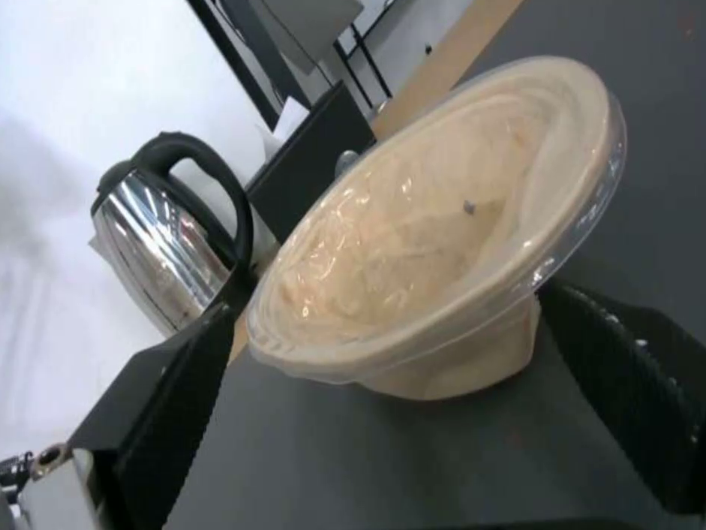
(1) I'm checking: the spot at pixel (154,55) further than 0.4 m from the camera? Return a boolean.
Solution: True
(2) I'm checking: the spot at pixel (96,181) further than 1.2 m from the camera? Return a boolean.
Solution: False
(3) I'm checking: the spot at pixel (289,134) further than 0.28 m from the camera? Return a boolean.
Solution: True
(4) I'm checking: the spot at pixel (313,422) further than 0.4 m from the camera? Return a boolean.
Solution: False
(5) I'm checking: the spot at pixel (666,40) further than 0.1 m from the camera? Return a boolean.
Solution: True
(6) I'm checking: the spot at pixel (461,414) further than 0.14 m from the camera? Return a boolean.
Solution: True
